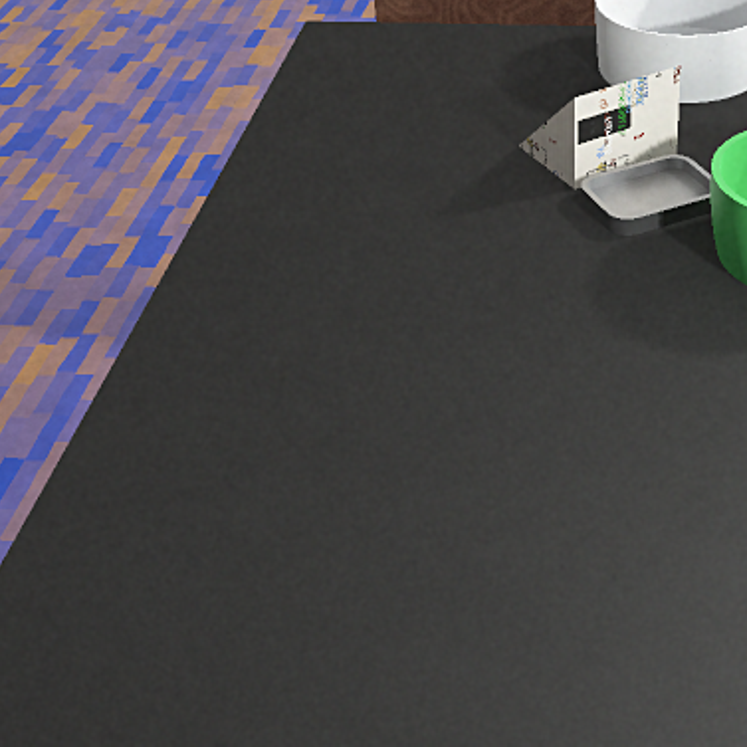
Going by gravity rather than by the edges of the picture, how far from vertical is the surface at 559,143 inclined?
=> About 0 degrees.
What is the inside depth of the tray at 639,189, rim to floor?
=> About 0.8 cm.
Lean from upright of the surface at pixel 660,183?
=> About 89 degrees.
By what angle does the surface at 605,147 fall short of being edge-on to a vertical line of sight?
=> About 0 degrees.
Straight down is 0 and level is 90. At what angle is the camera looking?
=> About 52 degrees.
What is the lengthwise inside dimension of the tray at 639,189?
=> About 7.2 cm.
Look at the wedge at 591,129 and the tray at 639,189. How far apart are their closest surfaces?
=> About 0.8 cm.
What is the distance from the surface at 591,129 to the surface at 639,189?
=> About 4.9 cm.
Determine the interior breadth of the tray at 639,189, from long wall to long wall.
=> About 5.1 cm.
